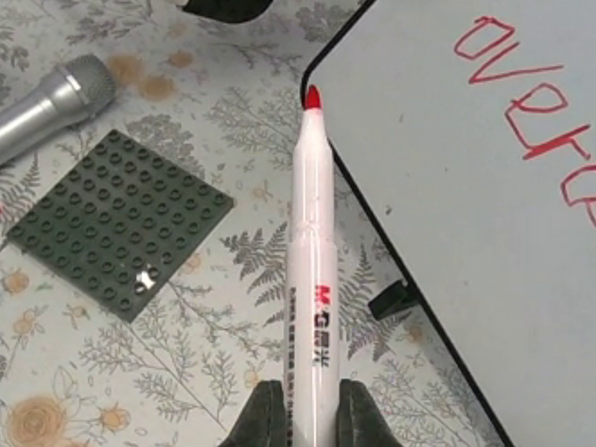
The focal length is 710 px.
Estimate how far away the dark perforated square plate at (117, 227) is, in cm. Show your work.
True size ≈ 12.6 cm
Edge pixels: (67, 279), (170, 163)
Apparent size = √((170 − 67)² + (279 − 163)²) = 155 px
Depth = focal length × true size ÷ apparent size = 710 × 12.6 ÷ 155 = 57.7 cm
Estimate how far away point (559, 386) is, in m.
0.436
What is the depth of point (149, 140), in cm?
59.8
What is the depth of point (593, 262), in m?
0.413
